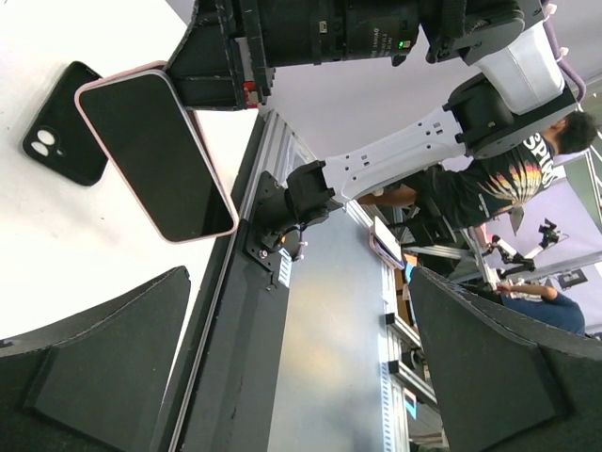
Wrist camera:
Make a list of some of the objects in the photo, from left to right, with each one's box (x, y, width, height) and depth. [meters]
1. black phone case: [22, 61, 85, 125], 0.383 m
2. black office chair: [388, 170, 69, 78], 2.042 m

